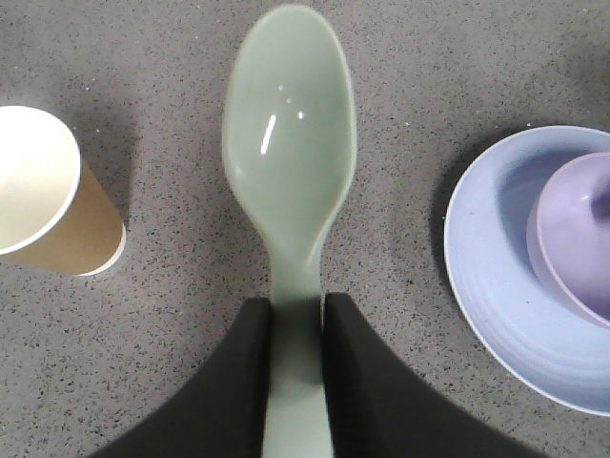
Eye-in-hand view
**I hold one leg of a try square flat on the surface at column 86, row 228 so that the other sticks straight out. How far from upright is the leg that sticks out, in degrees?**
83

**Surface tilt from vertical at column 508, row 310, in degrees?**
80

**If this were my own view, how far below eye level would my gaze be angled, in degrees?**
72

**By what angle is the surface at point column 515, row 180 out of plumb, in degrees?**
67

